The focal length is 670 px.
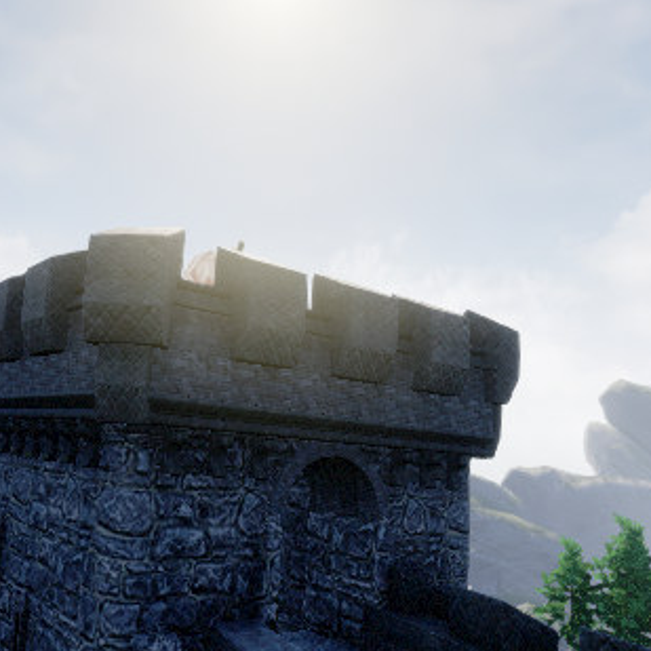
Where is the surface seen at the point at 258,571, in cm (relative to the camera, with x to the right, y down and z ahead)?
(-135, 477, 1276)

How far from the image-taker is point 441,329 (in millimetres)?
15759

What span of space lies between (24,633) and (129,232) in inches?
336

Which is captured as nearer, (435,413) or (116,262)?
(116,262)

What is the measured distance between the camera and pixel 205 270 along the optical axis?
85.5 ft

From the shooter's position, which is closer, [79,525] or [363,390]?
[79,525]

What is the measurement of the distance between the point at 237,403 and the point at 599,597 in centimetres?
4305

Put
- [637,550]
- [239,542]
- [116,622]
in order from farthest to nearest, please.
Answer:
[637,550]
[239,542]
[116,622]

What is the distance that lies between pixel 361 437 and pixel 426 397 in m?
2.23

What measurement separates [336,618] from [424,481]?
3728 millimetres

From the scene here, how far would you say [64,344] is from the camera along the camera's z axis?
12289 millimetres

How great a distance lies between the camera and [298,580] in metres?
18.8

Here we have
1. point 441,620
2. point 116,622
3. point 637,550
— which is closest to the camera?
point 116,622

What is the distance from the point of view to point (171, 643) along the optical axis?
11022mm

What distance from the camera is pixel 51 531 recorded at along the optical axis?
41.4ft

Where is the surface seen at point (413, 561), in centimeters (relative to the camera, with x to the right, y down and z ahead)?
(188, 544, 1588)

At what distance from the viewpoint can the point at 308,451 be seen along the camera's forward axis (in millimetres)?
13872

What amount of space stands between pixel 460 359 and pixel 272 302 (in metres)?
5.54

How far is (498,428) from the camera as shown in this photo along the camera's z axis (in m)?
17.6

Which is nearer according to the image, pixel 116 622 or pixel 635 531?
pixel 116 622

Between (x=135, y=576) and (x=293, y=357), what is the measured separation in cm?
487

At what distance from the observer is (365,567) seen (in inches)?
596

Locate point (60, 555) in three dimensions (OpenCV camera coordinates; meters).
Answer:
(-5.14, 4.49, 12.16)
